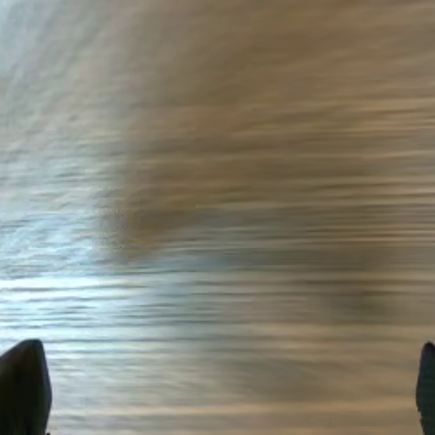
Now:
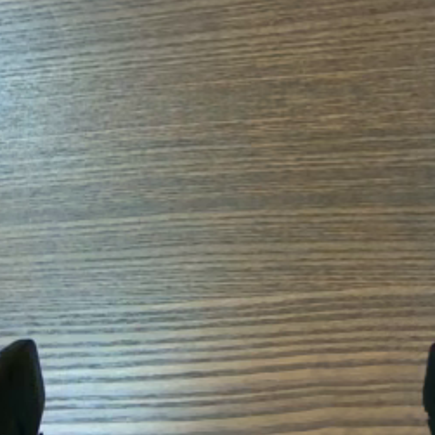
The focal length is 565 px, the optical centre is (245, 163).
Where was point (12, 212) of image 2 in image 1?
out of view
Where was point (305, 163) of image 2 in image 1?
out of view
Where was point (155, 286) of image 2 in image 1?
[166, 384]
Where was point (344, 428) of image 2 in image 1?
out of view
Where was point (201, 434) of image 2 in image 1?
out of view
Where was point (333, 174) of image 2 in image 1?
out of view
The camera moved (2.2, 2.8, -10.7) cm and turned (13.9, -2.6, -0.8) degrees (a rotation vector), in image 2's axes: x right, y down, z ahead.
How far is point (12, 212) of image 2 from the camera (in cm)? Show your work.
Same point in image 1: out of view, so can't triangulate
Estimated depth ~ 21.7 cm
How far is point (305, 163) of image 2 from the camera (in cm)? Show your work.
Same point in image 1: out of view, so can't triangulate
Estimated depth ~ 19.7 cm
